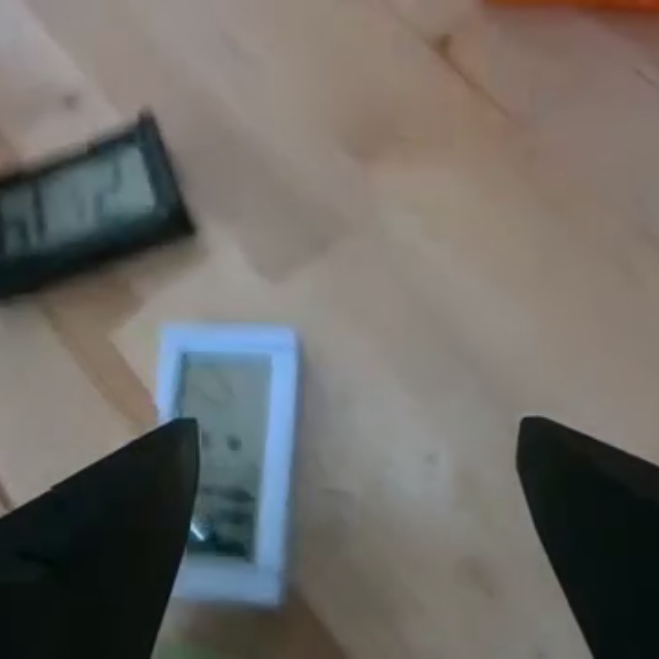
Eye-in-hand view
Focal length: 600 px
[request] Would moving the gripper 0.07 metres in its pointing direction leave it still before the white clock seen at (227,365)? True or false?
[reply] False.
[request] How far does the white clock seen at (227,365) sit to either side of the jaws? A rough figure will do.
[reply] It comes to 3 centimetres to the left.
